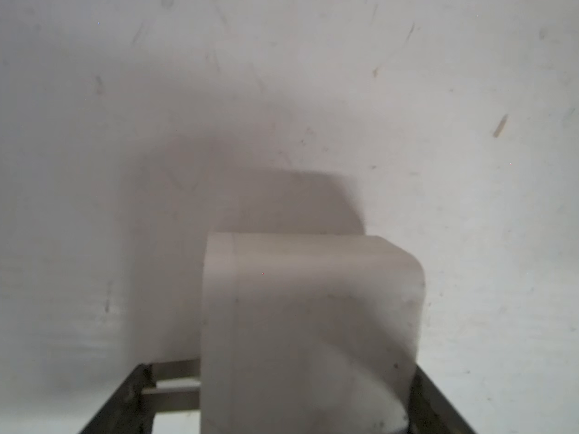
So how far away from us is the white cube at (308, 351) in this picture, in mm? approx. 77 mm
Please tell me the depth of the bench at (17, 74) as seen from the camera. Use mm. approx. 75 mm
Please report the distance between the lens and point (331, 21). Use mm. approx. 90 mm
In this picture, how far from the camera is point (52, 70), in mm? approx. 76 mm
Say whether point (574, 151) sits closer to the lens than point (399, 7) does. no
